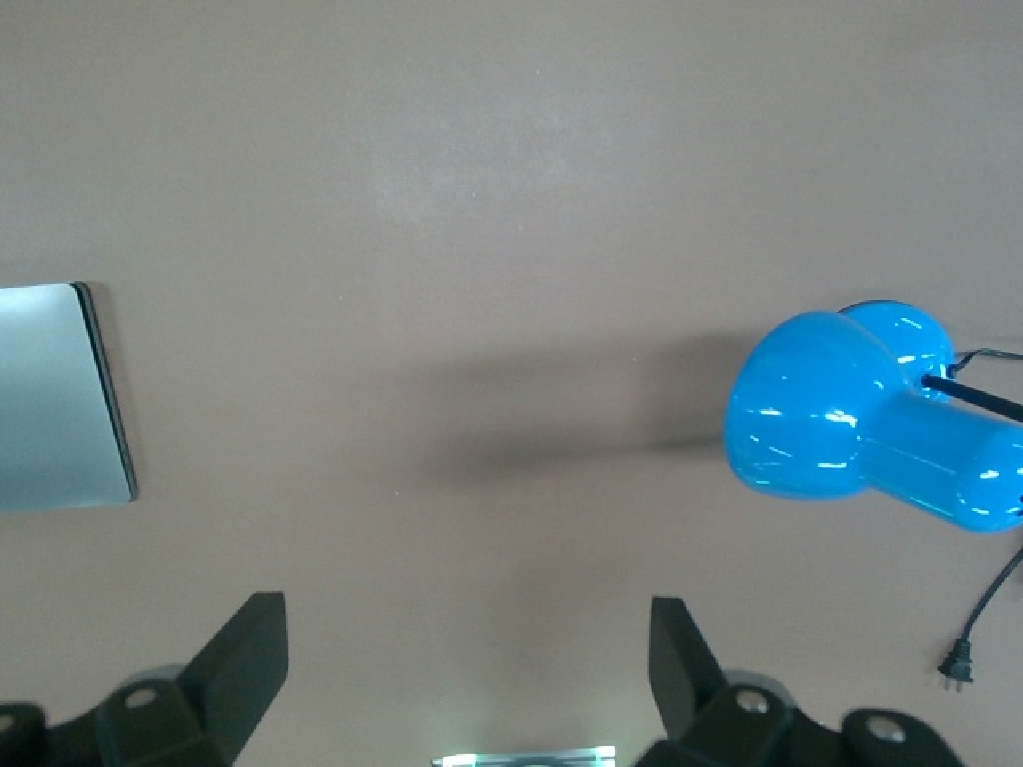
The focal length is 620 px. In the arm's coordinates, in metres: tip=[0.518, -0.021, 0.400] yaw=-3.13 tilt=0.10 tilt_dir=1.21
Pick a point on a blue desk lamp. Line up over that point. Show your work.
Blue desk lamp: at (843, 408)
Spot straight below the gripper: (515, 359)
Error right in the picture ≈ 0.174 m
Error up in the picture ≈ 0.015 m (measured parallel to the ground, though from here the point appears below the landing spot)
Picture right, in the arm's axes = (cos(yaw), sin(yaw)) = (cos(-3.13), sin(-3.13)) = (-1.000, -0.012)
Picture up, in the arm's axes = (-sin(yaw), cos(yaw)) = (0.012, -1.000)
Move = error right × picture right + error up × picture up = 0.174 × (-1.000, -0.012) + 0.015 × (0.012, -1.000) = (-0.174, -0.017) m
New position = tip + move = (0.518, -0.021) + (-0.174, -0.017) = (0.344, -0.038) m
Length of the move = √((-0.174)² + (-0.017)²) = 0.175 m
Lined up already (within 0.02 m)? 0.175 ≥ 0.02, so no
